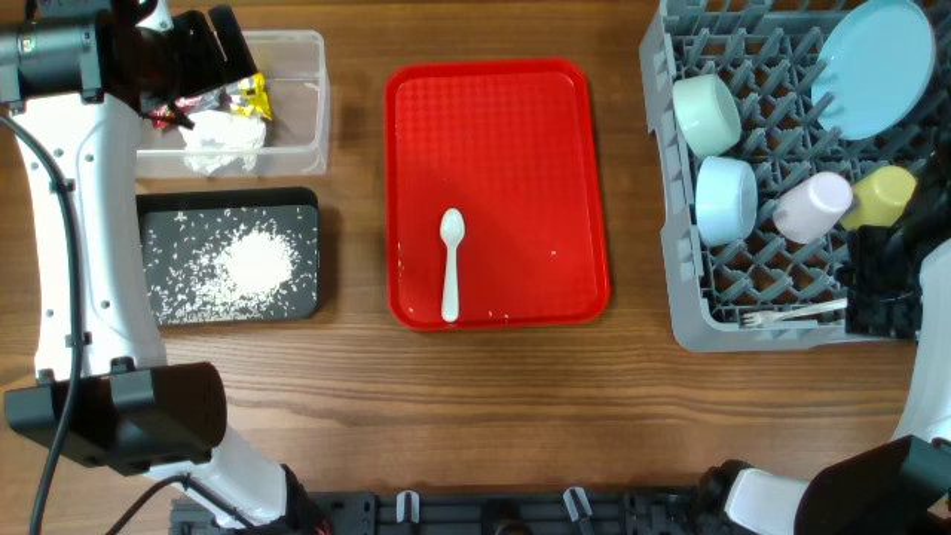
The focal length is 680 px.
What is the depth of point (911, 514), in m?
0.41
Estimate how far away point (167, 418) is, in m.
0.43
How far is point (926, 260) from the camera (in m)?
0.52
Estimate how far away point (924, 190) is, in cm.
53.5
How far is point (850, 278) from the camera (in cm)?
69.2
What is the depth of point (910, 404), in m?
0.46
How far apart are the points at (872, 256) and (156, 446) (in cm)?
64.3
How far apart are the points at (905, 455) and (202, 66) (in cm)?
61.2
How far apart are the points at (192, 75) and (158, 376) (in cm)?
31.4
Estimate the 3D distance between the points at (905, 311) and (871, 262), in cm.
6.1
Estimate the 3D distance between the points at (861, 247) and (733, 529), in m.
0.33
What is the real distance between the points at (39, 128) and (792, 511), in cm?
61.0
